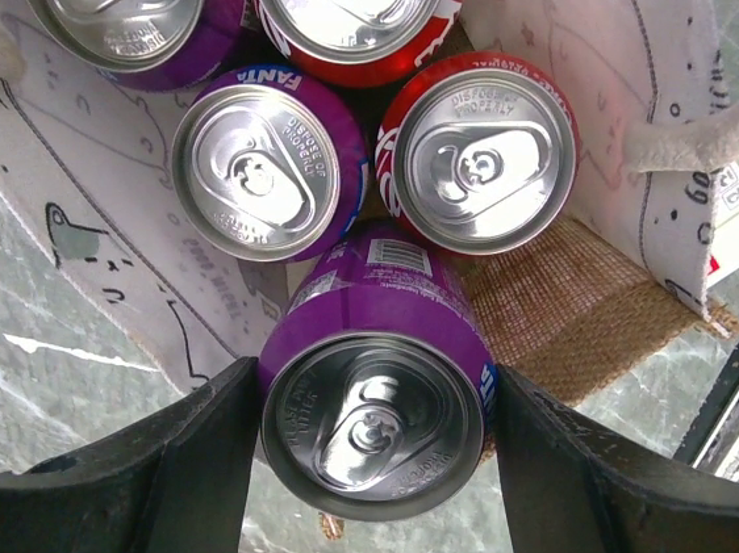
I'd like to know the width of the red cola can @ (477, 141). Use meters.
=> About 0.060 m.
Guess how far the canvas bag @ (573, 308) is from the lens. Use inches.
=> Close to 6.1 in.
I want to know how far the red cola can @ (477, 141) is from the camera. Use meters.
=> About 0.150 m.
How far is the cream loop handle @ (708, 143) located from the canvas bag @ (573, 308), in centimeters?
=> About 5.7 cm.
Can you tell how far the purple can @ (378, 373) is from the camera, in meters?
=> Maybe 0.122 m.
